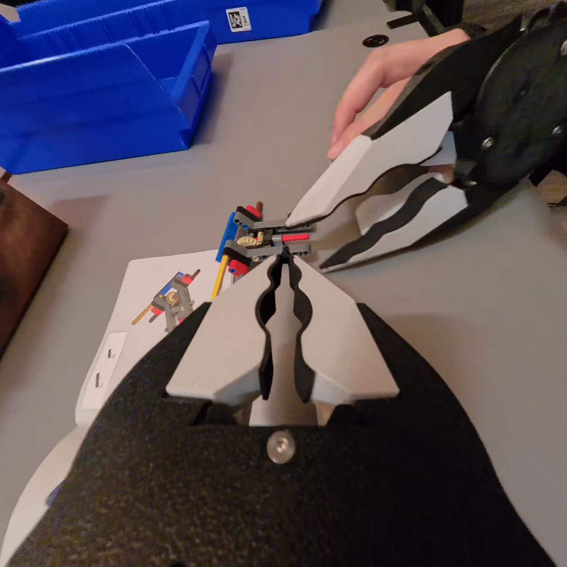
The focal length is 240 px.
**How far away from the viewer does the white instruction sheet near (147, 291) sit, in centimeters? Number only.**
20.6

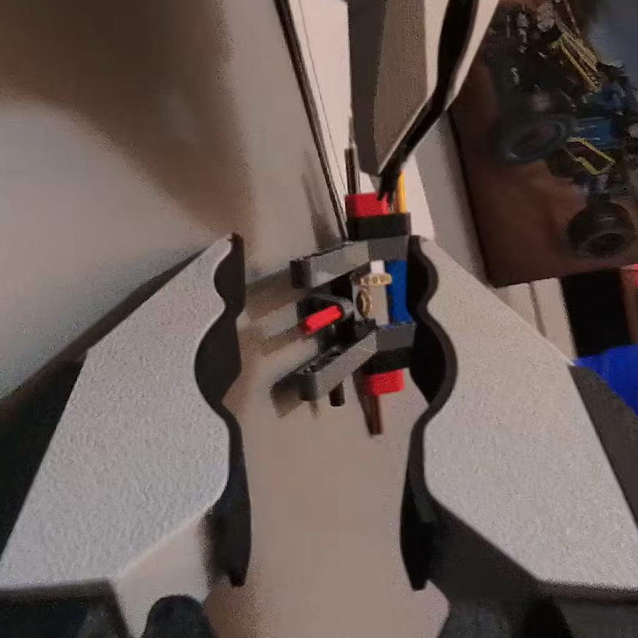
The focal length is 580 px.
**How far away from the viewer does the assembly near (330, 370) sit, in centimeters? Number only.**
17.4

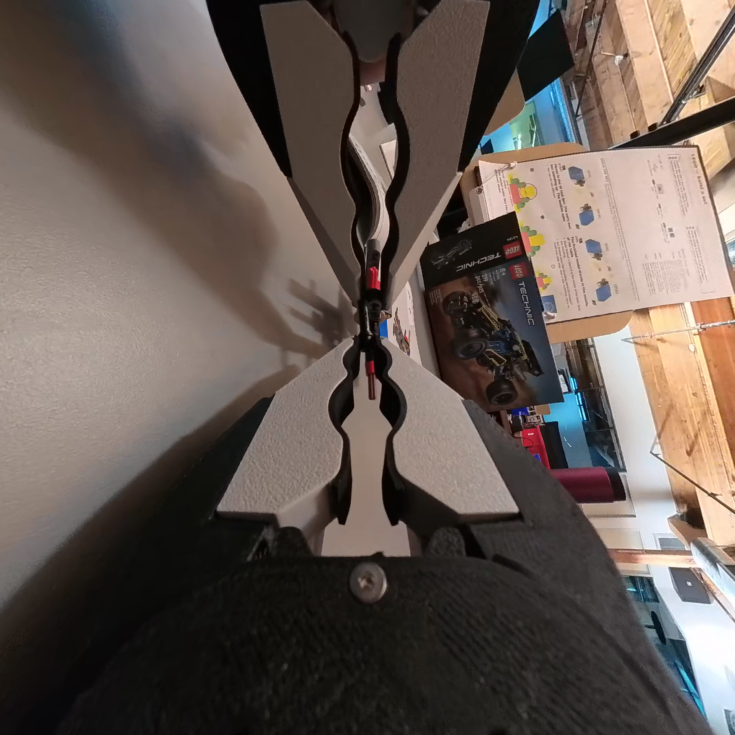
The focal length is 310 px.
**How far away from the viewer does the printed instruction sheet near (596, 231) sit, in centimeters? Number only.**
52.2

